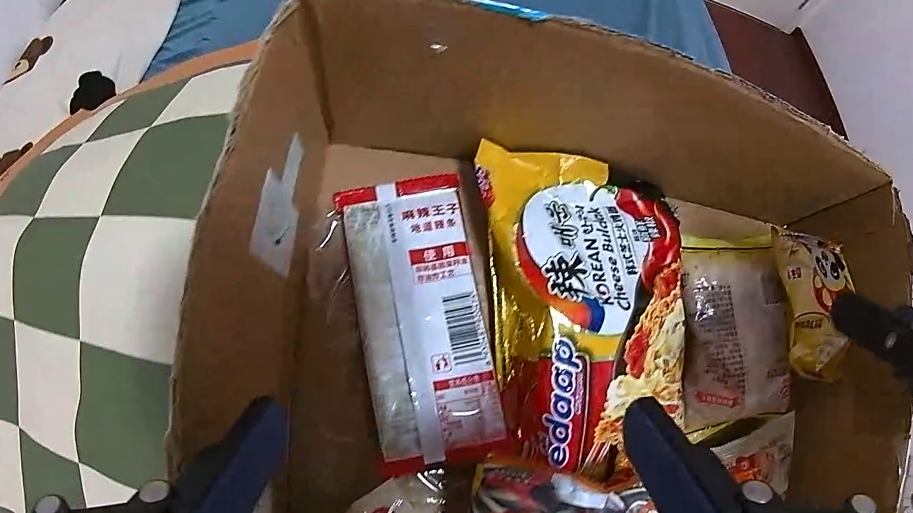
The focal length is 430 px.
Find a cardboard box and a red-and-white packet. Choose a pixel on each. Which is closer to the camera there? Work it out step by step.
Cardboard box: at (361, 88), depth ≈ 16.7 cm
Red-and-white packet: at (428, 352), depth ≈ 18.9 cm
Compare the depths: 16.7 < 18.9
Answer: cardboard box
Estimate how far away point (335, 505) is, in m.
0.18
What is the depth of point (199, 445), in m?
0.10
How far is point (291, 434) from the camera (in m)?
0.19
